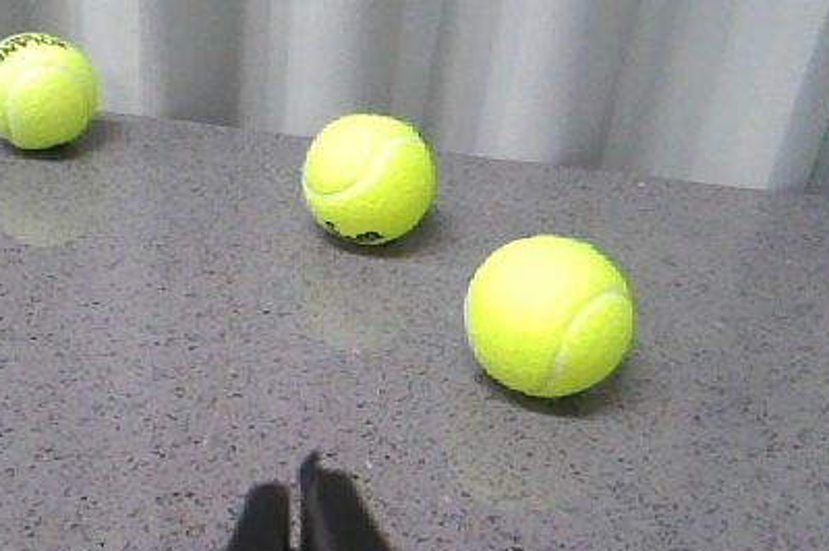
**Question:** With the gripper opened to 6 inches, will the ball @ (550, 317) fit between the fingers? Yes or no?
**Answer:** Yes.

